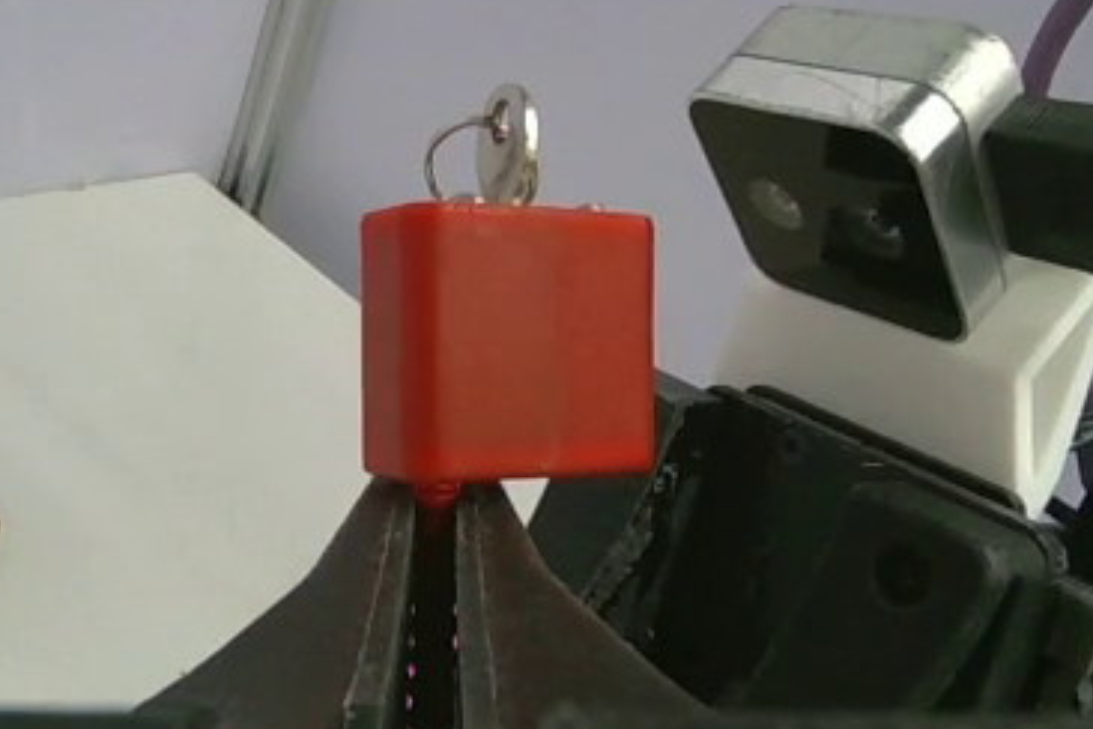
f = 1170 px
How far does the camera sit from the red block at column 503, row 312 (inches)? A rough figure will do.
5 inches.
